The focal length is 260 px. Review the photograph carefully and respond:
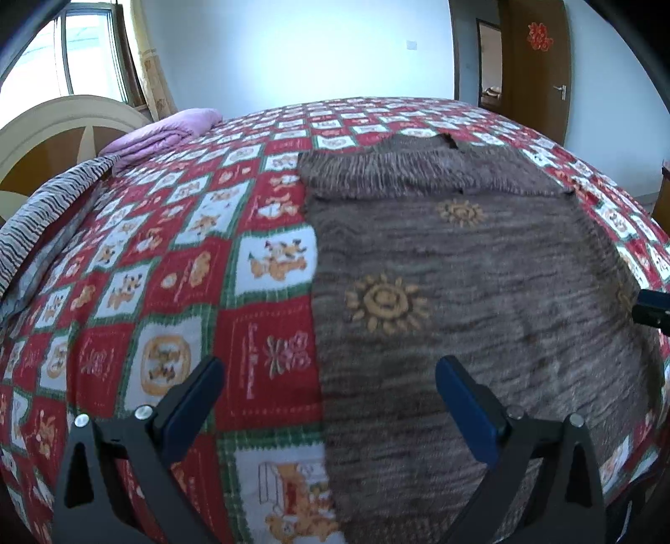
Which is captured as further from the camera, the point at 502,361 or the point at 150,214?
the point at 150,214

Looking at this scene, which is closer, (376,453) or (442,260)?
(376,453)

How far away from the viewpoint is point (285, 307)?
0.595 feet

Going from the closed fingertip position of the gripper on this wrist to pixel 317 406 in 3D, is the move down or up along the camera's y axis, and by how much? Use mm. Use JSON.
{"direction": "down", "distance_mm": 34}

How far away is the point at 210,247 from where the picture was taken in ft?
0.798

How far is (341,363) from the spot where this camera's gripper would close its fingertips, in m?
0.020

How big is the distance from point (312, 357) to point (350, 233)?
11.7 cm

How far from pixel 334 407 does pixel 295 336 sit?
2.17 inches

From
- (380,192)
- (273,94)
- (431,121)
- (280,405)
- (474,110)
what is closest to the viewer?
(280,405)

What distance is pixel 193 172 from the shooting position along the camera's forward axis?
457mm

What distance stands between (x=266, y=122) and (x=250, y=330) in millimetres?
836

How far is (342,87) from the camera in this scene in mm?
1661

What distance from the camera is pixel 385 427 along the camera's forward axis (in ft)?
0.389

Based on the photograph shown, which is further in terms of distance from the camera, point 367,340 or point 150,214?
point 150,214

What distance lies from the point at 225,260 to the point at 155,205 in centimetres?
29.6

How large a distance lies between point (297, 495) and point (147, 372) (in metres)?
0.137

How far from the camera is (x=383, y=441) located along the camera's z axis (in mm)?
114

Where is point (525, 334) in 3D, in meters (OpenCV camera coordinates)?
(0.137, 0.035, 0.137)

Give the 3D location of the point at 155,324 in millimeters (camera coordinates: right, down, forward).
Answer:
(-146, 34, 180)

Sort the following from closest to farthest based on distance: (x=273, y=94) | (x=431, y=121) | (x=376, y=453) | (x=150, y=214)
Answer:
(x=376, y=453), (x=150, y=214), (x=431, y=121), (x=273, y=94)

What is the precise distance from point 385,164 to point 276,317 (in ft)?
0.963

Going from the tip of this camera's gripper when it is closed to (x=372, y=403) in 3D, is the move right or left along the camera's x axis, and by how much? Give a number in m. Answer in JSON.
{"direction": "right", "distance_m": 0.024}

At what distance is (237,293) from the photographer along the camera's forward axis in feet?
0.639

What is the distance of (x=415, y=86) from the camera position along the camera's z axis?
5.481 ft

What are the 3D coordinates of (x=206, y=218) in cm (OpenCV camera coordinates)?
(-15.1, -8.3, 28.8)

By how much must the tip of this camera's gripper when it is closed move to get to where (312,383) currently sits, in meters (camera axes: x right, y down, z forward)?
(-0.009, 0.023, 0.012)

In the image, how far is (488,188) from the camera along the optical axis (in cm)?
27.0
